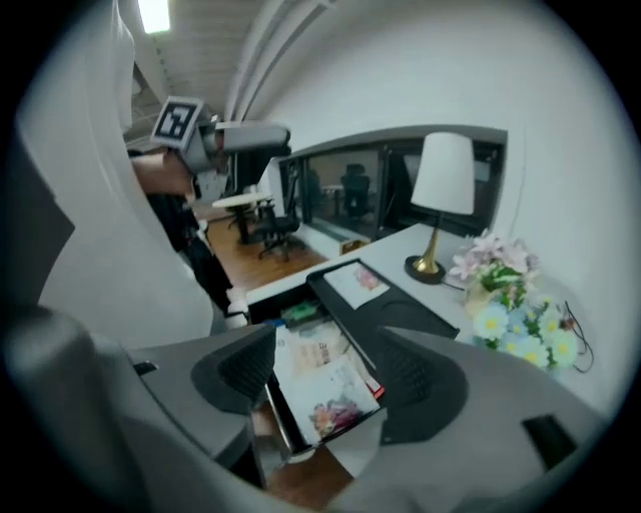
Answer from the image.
(1) Find the open black box and give the pixel.
Solution: (402, 319)
(2) Checking: how far is pixel (399, 290) from my camera right now?
Solution: 0.25 meters.
